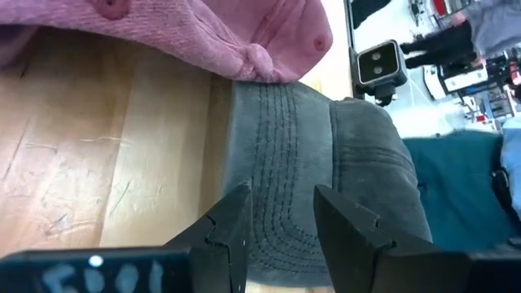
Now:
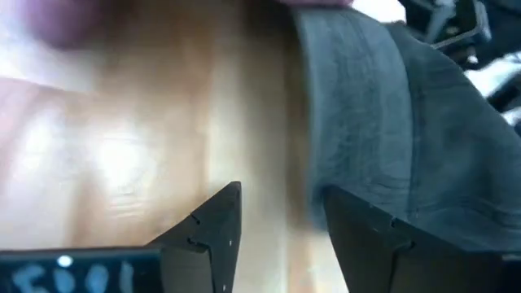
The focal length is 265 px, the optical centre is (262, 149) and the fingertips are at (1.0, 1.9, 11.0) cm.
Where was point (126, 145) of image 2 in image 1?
[28, 149]
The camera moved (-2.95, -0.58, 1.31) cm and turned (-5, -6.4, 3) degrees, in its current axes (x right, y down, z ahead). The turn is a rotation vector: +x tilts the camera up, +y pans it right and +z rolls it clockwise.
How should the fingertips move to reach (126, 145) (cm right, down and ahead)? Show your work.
Match in image 1: (28, 149)
Lens distortion: small
With the camera's turn undone = (28, 149) rotated by (5, 6.4, -3) degrees = (75, 137)
Disparity in x = 75 - 126 = -51 px
Pixels from centre = 75 - 262 = -187 px
Depth = (focal length * move right - pixels from centre * move ahead) / disparity = (265 * (-2.95) - (-187) * 1.31) / (-51) = (-781.75 - (-244.97)) / (-51) = -536.78 / (-51) = 10.5 cm
Right of the camera = (x - centre x) * depth / focal length = (126 - 262) * 10.5 / 265 = -5.4 cm
Down from the camera = (y - centre y) * depth / focal length = (145 - 149) * 10.5 / 265 = -0.2 cm
From the fingertips = (right, down, depth) - fingertips = (-5.4, -0.2, 10.5) - (1.0, 1.9, 11.0) = (-6.4, -2.1, -0.5) cm
If I closed now, would that point be between the fingertips? no
